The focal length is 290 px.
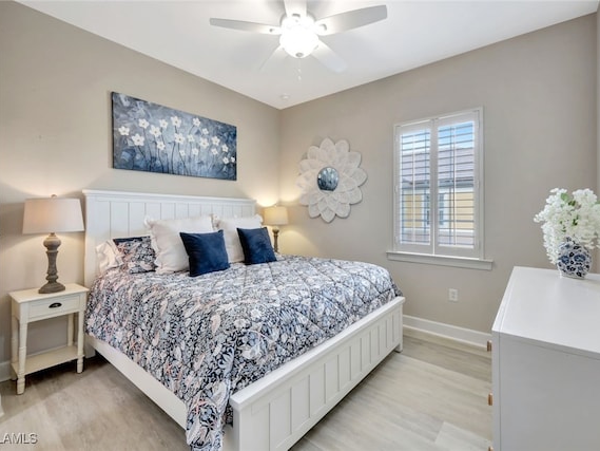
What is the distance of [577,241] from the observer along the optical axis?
146cm

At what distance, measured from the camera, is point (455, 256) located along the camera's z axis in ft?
9.54

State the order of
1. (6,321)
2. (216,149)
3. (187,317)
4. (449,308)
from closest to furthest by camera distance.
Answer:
(187,317) → (6,321) → (449,308) → (216,149)

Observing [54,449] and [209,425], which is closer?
[209,425]

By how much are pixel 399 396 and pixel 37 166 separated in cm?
326

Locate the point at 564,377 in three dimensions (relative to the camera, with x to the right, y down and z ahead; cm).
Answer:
(70, 40, 76)

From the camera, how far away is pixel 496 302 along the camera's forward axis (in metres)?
2.71

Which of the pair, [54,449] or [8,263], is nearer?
[54,449]

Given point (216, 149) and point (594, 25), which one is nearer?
point (594, 25)

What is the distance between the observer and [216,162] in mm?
3574

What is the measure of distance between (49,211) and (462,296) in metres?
3.59

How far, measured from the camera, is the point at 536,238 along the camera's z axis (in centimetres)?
251

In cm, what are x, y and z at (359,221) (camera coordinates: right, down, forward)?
(73, -5, 359)

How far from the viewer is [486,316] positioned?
9.07ft

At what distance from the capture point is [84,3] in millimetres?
2209

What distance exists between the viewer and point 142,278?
7.05 ft

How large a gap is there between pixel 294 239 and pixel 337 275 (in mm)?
2063

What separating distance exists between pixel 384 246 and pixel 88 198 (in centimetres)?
297

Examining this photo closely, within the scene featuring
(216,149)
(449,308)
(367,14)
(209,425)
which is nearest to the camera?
(209,425)

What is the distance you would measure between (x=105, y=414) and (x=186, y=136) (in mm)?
2590

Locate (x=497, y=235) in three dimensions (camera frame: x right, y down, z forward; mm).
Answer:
(1826, 88, 2683)

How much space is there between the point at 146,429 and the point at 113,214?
1.78 metres

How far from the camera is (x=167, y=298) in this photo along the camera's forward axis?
5.66 ft
